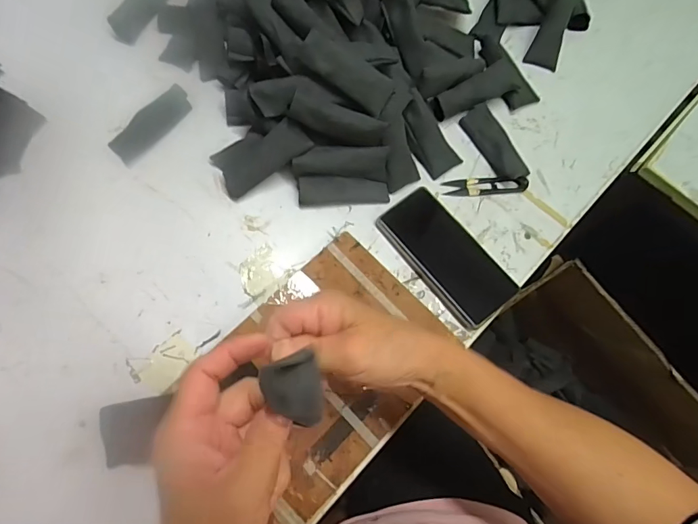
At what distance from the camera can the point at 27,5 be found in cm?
56.4

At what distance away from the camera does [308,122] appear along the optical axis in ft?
1.470

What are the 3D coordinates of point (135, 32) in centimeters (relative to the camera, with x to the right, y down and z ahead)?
(-27.7, -29.7, 55.0)

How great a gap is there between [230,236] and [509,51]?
447mm

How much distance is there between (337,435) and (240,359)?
21.6 centimetres

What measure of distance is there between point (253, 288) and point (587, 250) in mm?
596

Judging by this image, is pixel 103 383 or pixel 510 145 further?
pixel 510 145

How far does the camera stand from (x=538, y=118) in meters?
0.560

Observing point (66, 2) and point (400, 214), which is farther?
point (400, 214)

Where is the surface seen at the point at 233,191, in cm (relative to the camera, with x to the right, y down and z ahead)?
(-13.2, -8.0, 48.8)

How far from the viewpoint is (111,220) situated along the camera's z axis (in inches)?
18.77

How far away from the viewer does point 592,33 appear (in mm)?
617

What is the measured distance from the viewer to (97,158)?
0.495 m

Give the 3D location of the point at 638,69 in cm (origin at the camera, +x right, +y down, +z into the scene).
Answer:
(39.2, -26.2, 60.2)

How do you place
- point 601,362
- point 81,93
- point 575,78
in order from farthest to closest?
point 601,362 > point 575,78 > point 81,93

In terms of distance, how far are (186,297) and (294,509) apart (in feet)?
0.759

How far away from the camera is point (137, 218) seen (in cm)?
48.0

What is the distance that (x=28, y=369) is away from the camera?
41.7cm

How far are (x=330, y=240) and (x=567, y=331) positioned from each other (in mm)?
655

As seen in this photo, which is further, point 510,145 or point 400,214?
point 400,214

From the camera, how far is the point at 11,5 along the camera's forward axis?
0.563m

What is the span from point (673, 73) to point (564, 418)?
56.3 centimetres

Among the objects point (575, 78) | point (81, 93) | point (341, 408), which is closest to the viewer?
point (341, 408)
